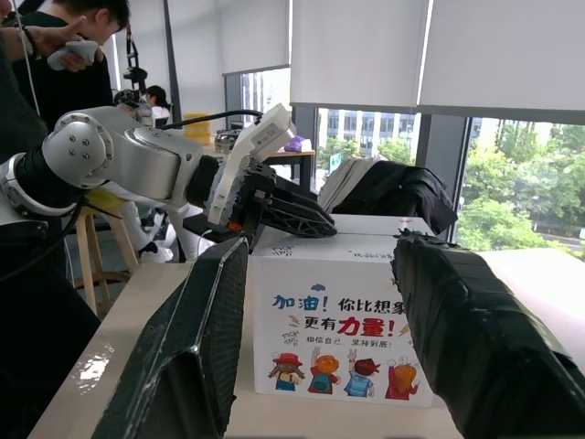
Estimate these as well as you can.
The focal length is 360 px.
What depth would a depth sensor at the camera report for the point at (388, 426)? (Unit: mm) 311
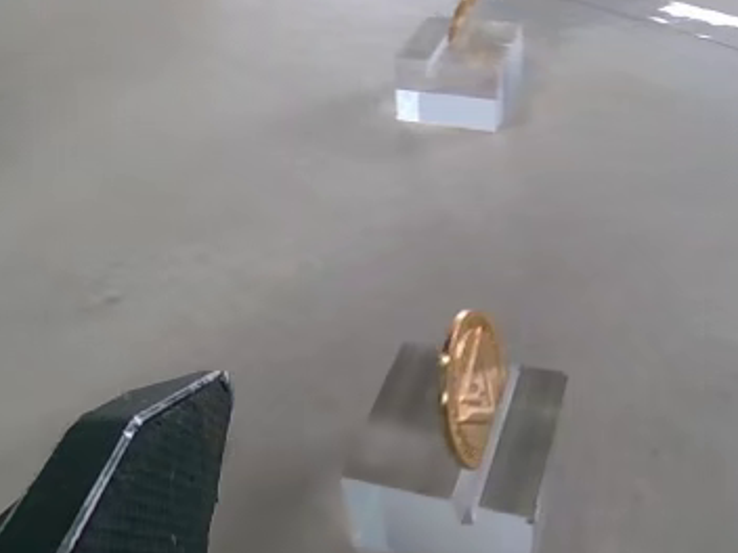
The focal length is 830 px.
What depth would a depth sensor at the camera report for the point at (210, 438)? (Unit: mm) 98
